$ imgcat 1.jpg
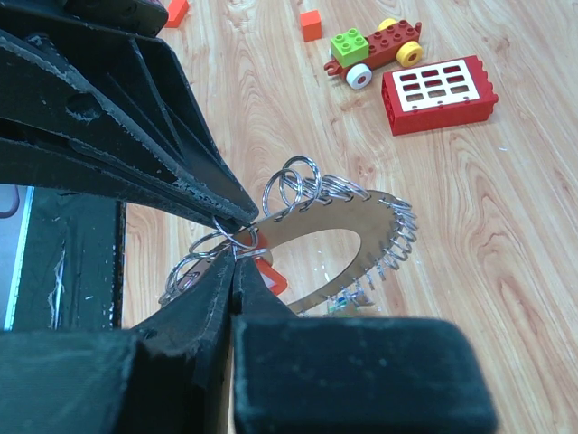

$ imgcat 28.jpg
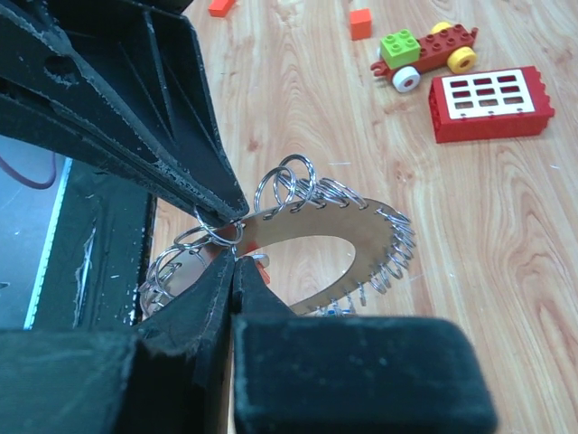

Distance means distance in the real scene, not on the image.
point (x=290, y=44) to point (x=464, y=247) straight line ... 34.7 centimeters
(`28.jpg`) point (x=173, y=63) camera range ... 14.5 centimeters
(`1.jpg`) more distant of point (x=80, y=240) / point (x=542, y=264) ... Point (x=80, y=240)
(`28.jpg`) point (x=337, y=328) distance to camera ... 3.5 centimeters
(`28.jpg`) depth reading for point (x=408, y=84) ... 45.0 centimeters
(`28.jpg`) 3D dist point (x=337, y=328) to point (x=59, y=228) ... 49.4 centimeters
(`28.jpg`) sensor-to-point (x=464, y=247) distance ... 36.7 centimeters
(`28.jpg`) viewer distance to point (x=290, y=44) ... 53.0 centimeters
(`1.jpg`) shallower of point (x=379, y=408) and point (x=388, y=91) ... Point (x=379, y=408)
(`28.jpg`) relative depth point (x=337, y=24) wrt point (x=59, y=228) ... 9.2 centimeters
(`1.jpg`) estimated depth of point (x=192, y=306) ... 9.2 centimeters
